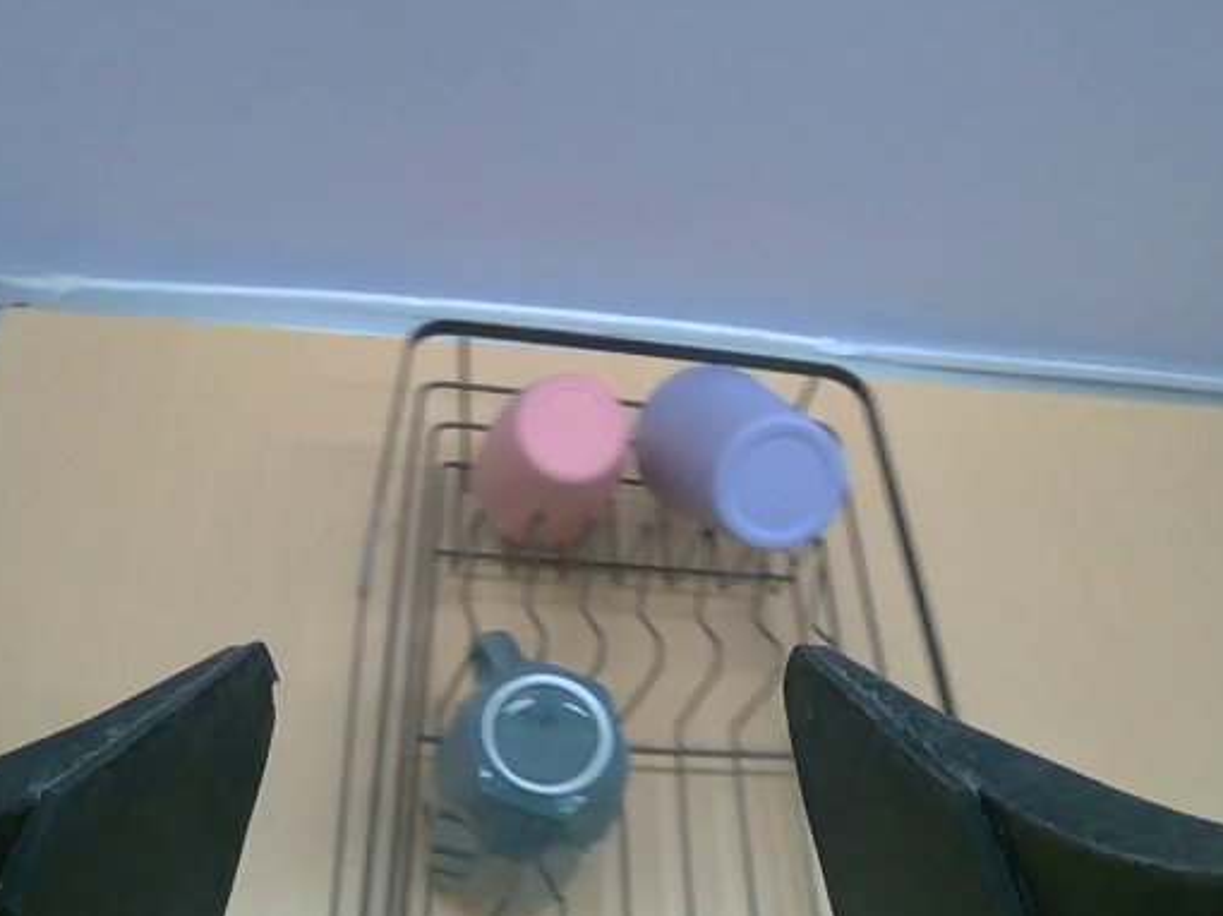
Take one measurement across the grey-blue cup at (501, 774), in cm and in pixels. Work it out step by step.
Actual size ≈ 7.2 cm
Opposite edges: (437, 753), (617, 813)
Size in the image = √((617 − 437)² + (813 − 753)²) = 190 px
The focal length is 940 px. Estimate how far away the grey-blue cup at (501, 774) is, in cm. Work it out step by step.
Distance = focal length × actual size / size in the image = 940 × 7.2 / 190 = 35.6 cm
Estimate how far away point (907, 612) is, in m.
0.566
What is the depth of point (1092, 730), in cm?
54.1
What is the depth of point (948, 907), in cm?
9.0
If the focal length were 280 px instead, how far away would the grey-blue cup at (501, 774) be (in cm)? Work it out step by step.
Distance = focal length × actual size / size in the image = 280 × 7.2 / 190 = 10.6 cm
